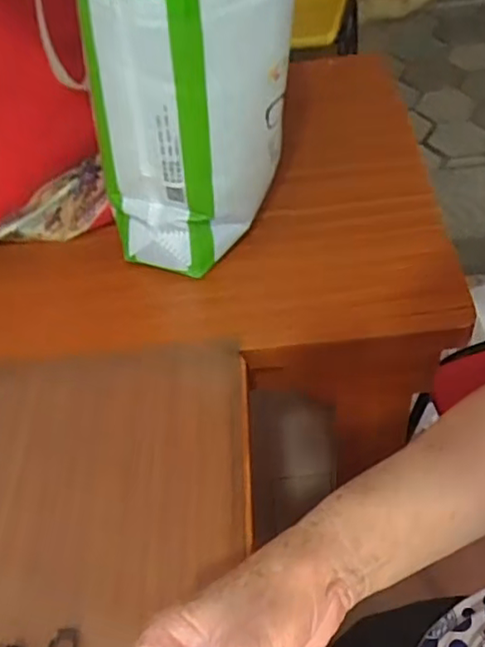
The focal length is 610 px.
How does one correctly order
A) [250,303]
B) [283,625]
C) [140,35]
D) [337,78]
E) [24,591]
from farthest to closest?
[337,78], [250,303], [140,35], [24,591], [283,625]

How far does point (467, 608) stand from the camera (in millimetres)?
436

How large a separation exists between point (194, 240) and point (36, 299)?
0.551 feet

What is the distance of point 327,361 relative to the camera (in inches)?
22.17

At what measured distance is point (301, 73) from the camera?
2.766 feet

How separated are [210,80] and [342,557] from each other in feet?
1.186

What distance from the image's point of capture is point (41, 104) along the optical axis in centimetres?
57.1

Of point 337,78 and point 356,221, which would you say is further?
point 337,78

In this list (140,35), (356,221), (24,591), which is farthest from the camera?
(356,221)

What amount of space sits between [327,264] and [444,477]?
1.058 feet

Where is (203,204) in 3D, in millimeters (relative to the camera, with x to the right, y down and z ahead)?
(-33, -99, 568)

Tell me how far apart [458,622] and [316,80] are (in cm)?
69.2

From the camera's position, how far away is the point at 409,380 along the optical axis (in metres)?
0.622

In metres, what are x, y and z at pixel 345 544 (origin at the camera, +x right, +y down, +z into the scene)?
(0.050, 0.106, 0.279)

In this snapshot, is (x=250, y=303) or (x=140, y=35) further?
(x=250, y=303)

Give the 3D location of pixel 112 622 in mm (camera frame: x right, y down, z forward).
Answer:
(-87, 198, 382)

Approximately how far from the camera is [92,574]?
405 mm

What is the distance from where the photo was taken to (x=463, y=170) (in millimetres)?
2041

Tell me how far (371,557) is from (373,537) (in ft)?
0.038

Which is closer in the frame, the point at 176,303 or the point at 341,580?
the point at 341,580

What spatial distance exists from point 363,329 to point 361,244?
0.375 ft

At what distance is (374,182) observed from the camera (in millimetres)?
687

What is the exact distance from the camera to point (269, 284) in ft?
1.953
